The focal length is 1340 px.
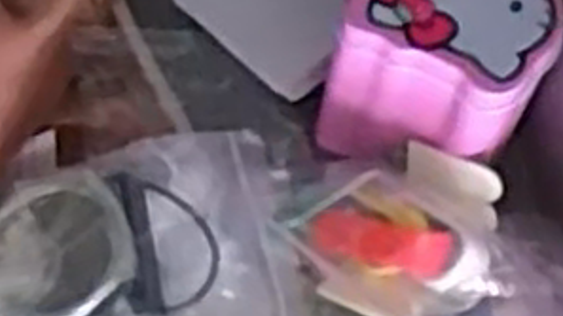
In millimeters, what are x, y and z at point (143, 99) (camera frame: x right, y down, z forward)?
(-59, -25, 566)

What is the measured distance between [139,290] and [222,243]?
0.173 feet

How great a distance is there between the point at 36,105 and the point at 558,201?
0.221 meters

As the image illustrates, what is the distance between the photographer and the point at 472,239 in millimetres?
520

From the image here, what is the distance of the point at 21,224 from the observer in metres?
0.522

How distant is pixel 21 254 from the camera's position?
1.696 ft

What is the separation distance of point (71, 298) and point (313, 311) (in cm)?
10.2

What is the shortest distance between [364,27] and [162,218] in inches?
4.48

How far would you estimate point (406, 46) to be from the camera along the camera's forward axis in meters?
0.517

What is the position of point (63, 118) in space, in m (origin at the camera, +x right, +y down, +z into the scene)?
(-0.093, -0.017, 0.569)

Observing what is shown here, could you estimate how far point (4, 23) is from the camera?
52.8 centimetres

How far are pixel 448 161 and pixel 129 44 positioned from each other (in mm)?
143

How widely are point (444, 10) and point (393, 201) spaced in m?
0.077

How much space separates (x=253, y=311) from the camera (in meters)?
0.534

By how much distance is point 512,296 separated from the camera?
51.7 cm

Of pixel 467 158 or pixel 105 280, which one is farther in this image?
pixel 467 158

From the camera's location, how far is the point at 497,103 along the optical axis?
511mm

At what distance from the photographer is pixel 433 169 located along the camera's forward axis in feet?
1.792

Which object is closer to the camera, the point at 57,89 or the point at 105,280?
the point at 105,280

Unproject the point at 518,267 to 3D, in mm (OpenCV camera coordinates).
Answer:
(90, 42, 519)
